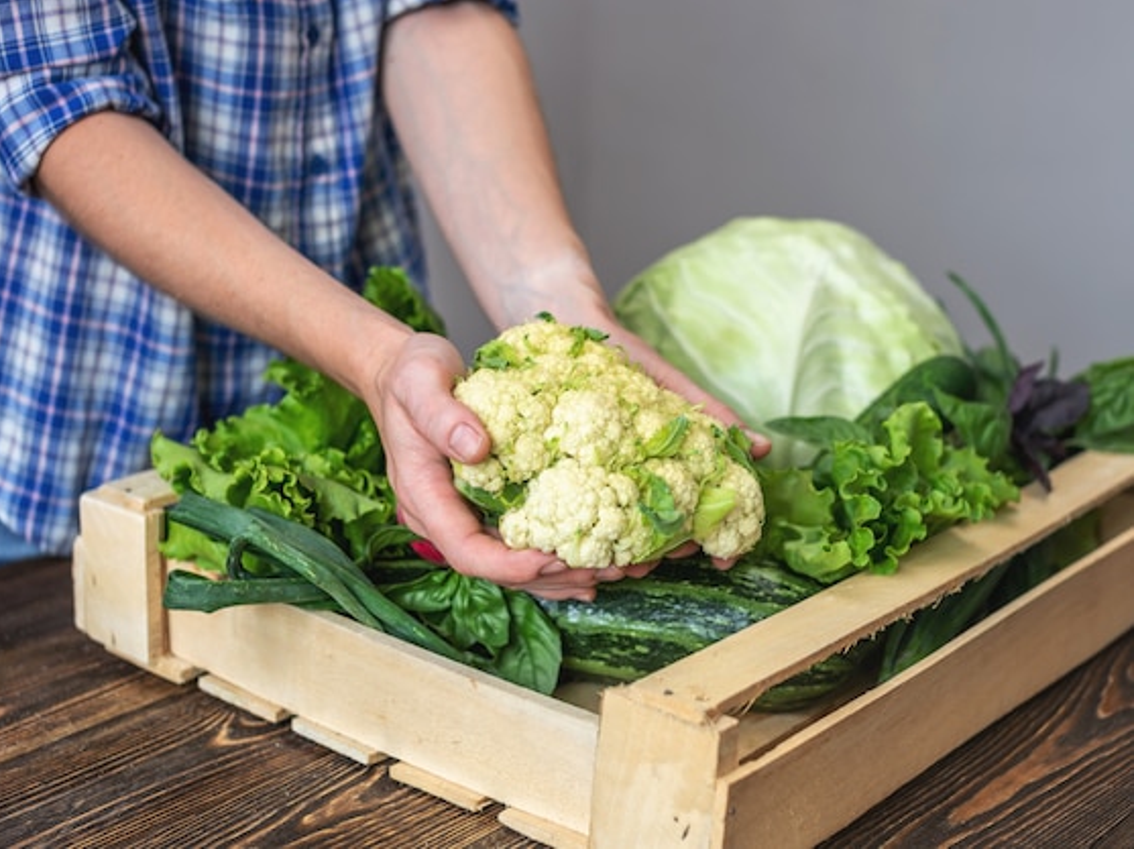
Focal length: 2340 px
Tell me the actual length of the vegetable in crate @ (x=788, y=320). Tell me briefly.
Maybe 0.22 m.

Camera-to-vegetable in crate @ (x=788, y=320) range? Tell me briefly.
Depth: 1.47 m.

